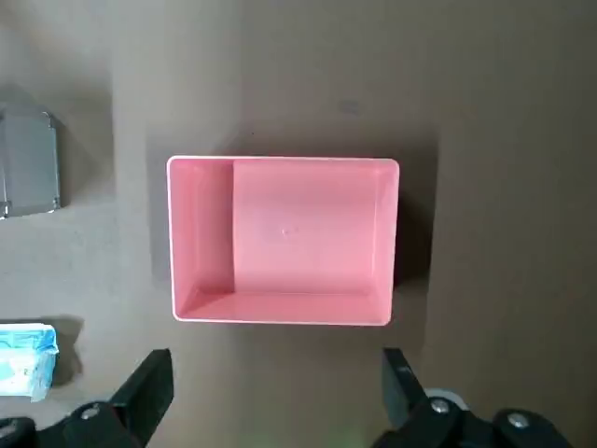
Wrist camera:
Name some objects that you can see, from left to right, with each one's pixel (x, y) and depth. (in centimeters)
1. blue tissue packet: [28, 352]; 63.0 cm
2. pink plastic bin: [256, 239]; 60.8 cm

